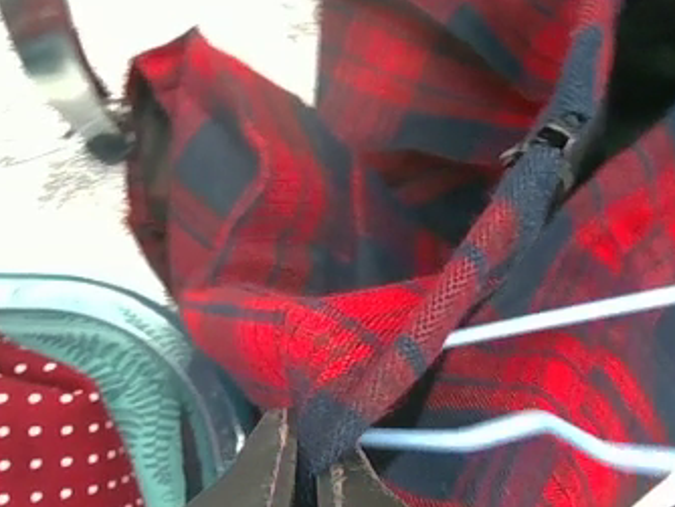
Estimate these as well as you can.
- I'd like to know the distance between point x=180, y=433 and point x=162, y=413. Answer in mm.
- 15 millimeters
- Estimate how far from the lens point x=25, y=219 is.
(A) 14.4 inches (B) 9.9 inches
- A
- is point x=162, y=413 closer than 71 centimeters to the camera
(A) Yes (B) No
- A
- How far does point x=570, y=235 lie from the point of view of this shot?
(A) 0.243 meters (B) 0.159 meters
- A
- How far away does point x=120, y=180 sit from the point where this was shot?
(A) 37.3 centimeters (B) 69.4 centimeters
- A
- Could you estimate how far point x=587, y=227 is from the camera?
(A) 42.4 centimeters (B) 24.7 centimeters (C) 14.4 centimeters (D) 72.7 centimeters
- B
